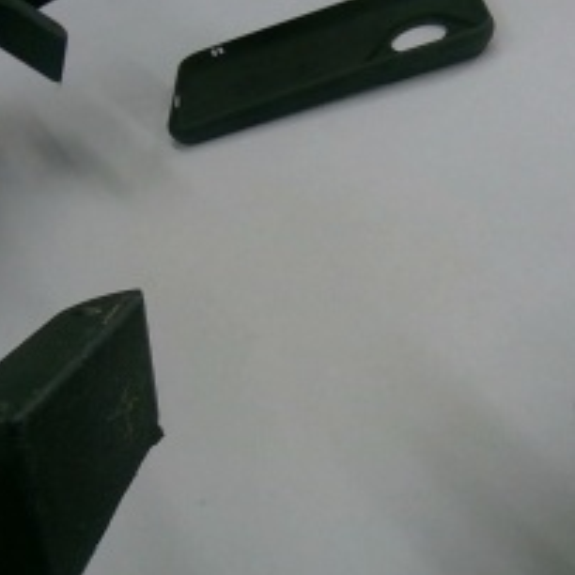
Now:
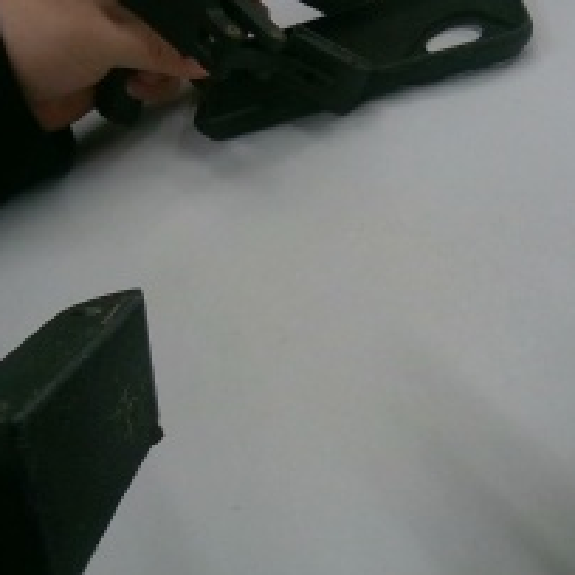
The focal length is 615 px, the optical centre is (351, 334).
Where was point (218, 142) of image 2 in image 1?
[189, 146]
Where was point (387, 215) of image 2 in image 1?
[354, 212]
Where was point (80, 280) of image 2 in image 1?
[50, 282]
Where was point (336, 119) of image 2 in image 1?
[303, 120]
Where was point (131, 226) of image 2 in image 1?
[101, 228]
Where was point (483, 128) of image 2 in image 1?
[447, 125]
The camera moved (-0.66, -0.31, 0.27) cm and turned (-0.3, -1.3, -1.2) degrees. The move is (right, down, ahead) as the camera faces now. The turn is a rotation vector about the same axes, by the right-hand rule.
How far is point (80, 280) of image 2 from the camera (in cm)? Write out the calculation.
Match in image 1: (50, 282)
Lens distortion: small
Corrected for the turn = (50, 282) rotated by (0.3, 1.3, 1.2) degrees = (68, 273)
Disparity in x = 68 - 80 = -12 px
Pixels from centre = 68 - 351 = -283 px
Depth = (focal length * move right - pixels from centre * move ahead) / disparity = (615 * (-0.66) - (-283) * 0.27) / (-12) = (-405.9 - (-76.41)) / (-12) = -329.49 / (-12) = 27.5 cm
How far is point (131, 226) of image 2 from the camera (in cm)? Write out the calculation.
Match in image 1: (101, 228)
Lens distortion: small
Corrected for the turn = (101, 228) rotated by (0.3, 1.3, 1.2) degrees = (119, 221)
Disparity in x = 119 - 131 = -12 px
Pixels from centre = 119 - 351 = -232 px
Depth = (focal length * move right - pixels from centre * move ahead) / disparity = (615 * (-0.66) - (-232) * 0.27) / (-12) = (-405.9 - (-62.64)) / (-12) = -343.26 / (-12) = 28.6 cm
